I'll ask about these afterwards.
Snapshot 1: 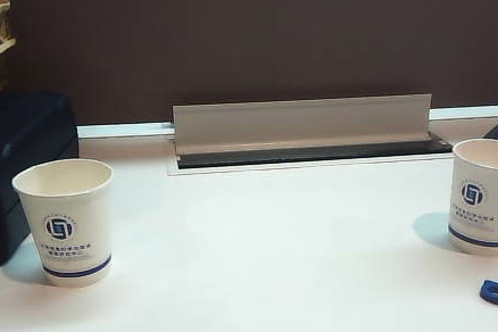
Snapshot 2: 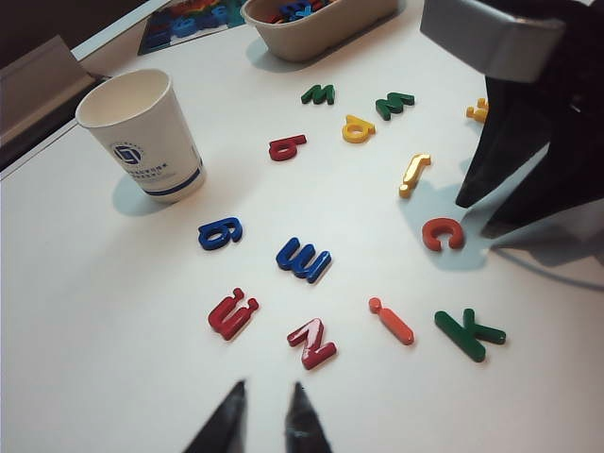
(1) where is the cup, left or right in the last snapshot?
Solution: left
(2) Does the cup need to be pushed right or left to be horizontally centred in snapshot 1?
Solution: right
